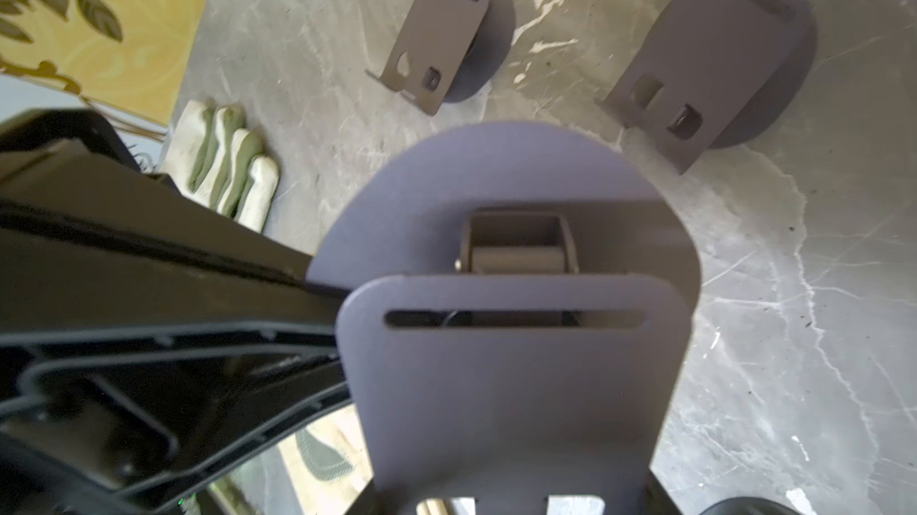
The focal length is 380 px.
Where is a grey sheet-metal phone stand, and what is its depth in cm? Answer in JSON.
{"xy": [714, 75], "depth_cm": 18.6}
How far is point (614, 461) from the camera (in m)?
0.073
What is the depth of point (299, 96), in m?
0.325
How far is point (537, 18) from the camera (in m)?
0.242
